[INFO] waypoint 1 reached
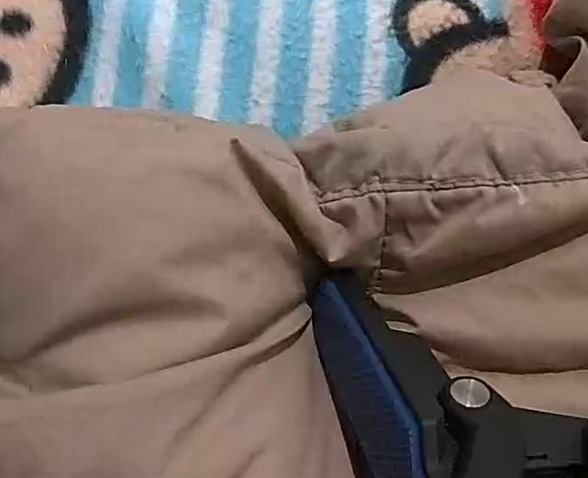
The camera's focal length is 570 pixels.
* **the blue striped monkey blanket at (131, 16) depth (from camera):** 143 millimeters
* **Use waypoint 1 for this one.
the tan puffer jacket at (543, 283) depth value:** 117 millimeters
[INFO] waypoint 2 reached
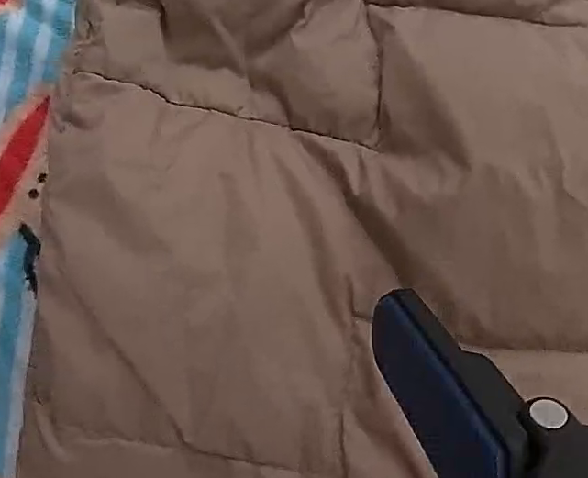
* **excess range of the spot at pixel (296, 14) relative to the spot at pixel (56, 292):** 27 millimeters
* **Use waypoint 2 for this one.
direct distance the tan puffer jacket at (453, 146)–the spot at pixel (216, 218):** 82 millimeters
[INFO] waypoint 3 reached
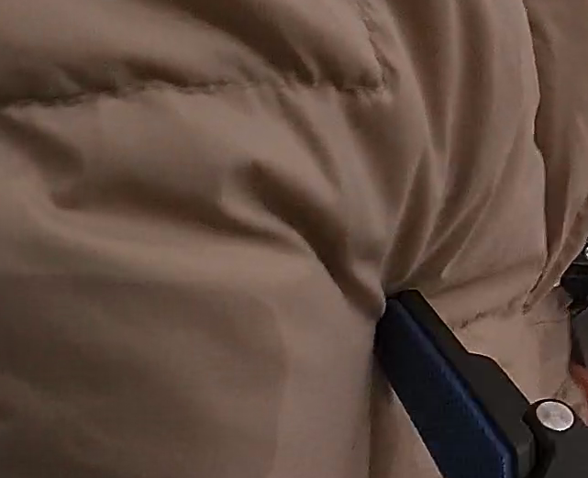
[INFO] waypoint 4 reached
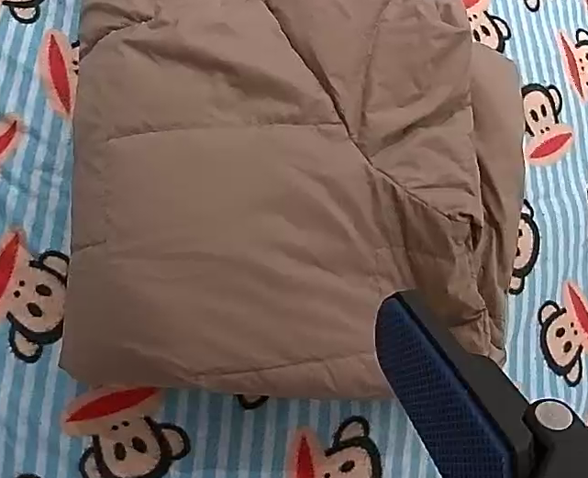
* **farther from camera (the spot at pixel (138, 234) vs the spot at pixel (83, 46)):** The spot at pixel (83, 46)
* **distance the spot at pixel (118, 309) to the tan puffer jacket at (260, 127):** 119 millimeters
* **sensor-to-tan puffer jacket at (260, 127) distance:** 292 millimeters
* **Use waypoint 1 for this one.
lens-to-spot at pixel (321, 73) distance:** 142 millimeters
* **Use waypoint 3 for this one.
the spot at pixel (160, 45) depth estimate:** 62 millimeters
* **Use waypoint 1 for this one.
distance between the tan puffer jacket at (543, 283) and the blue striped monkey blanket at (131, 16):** 126 millimeters
